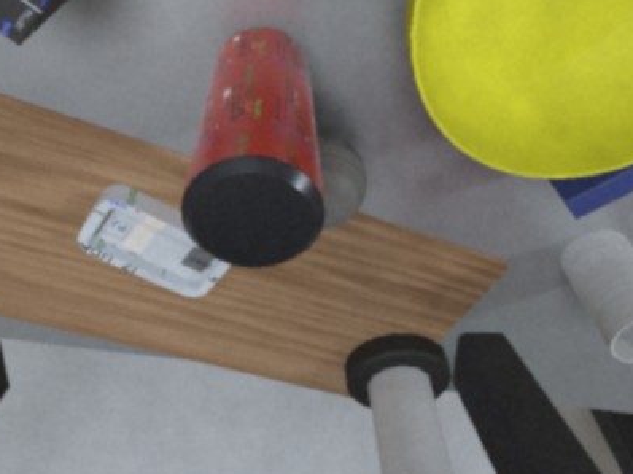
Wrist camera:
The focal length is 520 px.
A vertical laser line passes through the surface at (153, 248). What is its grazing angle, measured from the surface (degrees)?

90

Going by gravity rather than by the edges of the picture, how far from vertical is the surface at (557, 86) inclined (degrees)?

43

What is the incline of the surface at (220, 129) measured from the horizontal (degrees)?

90

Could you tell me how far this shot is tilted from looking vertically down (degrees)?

42

